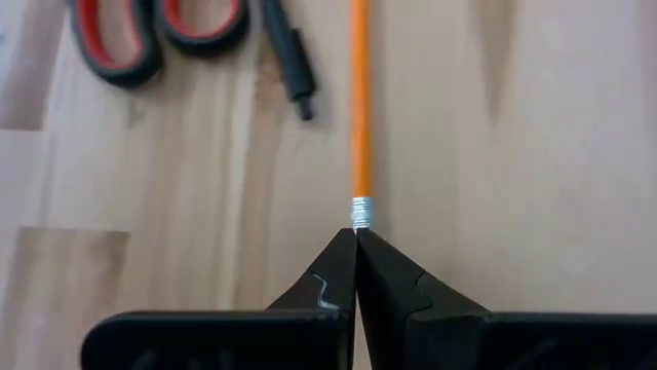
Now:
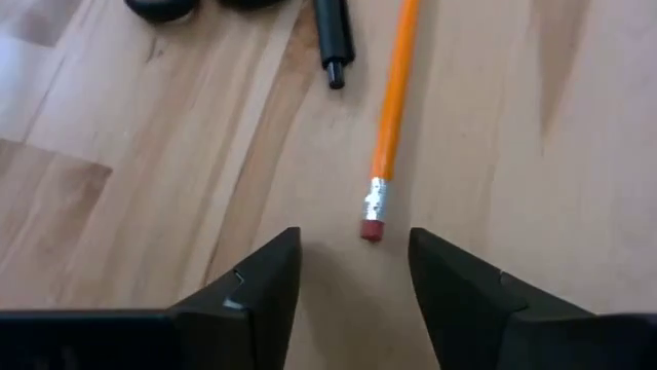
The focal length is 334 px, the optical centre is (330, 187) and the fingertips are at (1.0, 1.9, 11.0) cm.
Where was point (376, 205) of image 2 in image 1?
[363, 221]
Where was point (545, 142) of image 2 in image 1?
[497, 127]
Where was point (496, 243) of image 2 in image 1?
[467, 237]
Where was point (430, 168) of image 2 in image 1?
[402, 176]
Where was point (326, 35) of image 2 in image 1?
[290, 74]
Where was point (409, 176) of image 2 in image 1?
[386, 186]
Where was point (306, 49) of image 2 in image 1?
[273, 84]
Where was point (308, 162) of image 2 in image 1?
[297, 192]
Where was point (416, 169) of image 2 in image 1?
[390, 180]
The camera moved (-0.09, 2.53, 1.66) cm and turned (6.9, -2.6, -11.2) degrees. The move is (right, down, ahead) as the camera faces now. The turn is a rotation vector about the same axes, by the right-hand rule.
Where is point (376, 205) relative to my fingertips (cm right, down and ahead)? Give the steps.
In image 1: (363, 221)
Lens distortion: small
Corrected for the turn = (363, 221) rotated by (-6.9, 2.6, 11.2) degrees = (368, 270)
Shift in y = 270 - 205 = 65 px
Pixels from centre = 270 - 187 = 83 px
Depth = (focal length × move down - pixels from centre × move ahead) / shift = (334 × 2.53 - 83 × 1.66) / 65 = (845.02 - 137.78) / 65 = 707.24 / 65 = 10.9 cm
Right of the camera = (x - centre x) × depth / focal length = (376 - 330) × 10.9 / 334 = 1.5 cm
Down from the camera = (y - centre y) × depth / focal length = (205 - 187) × 10.9 / 334 = 0.6 cm
Offset = (right, down, depth) - fingertips = (1.5, 0.6, 10.9) - (1.0, 1.9, 11.0) = (0.5, -1.3, -0.1) cm
Between the fingers? maybe
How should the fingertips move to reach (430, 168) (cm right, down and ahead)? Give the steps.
In image 1: (402, 176)
Lens distortion: small
Corrected for the turn = (402, 176) rotated by (-6.9, 2.6, 11.2) degrees = (415, 232)
Shift in y = 232 - 168 = 64 px
Pixels from centre = 232 - 187 = 45 px
Depth = (focal length × move down - pixels from centre × move ahead) / shift = (334 × 2.53 - 45 × 1.66) / 64 = (845.02 - 74.7) / 64 = 770.32 / 64 = 12.0 cm
Right of the camera = (x - centre x) × depth / focal length = (430 - 330) × 12.0 / 334 = 3.6 cm
Down from the camera = (y - centre y) × depth / focal length = (168 - 187) × 12.0 / 334 = -0.7 cm
Offset = (right, down, depth) - fingertips = (3.6, -0.7, 12.0) - (1.0, 1.9, 11.0) = (2.6, -2.6, 1.0) cm
Between the fingers? no
